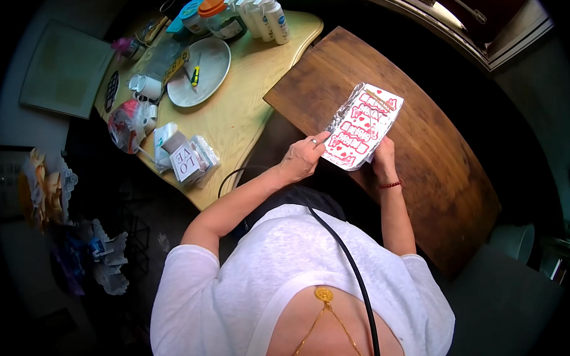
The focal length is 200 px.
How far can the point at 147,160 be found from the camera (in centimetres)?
72.2

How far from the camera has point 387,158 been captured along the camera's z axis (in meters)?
0.378

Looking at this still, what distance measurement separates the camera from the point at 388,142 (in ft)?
1.303

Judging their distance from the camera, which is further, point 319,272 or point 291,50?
point 291,50

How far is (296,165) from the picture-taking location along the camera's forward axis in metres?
0.399

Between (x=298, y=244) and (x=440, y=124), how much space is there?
1.685ft

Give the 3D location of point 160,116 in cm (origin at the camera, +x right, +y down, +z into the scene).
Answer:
(-55.8, -26.6, 71.0)

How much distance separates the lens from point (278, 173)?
409 mm

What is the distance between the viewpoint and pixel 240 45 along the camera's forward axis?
24.56 inches

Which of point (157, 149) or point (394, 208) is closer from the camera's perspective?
point (394, 208)

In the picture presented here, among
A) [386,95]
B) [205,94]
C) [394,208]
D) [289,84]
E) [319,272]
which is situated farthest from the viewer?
[205,94]

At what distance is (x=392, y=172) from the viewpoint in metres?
0.372

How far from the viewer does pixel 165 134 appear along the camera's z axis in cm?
62.6

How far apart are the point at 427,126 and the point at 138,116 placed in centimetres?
103.9

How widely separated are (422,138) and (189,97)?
81.7 centimetres

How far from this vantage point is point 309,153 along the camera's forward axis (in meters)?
0.394

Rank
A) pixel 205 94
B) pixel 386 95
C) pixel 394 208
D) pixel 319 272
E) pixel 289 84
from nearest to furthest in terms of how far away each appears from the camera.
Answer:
pixel 319 272, pixel 394 208, pixel 386 95, pixel 289 84, pixel 205 94

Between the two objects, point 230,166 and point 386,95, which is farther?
point 230,166

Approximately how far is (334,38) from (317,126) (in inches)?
11.35

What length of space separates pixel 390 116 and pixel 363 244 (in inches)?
12.79

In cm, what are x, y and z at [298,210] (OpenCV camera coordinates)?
(2.6, 6.3, 37.7)

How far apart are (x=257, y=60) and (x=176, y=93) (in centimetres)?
36.0

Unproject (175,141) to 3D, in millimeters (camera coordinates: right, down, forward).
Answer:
(-370, -119, 577)
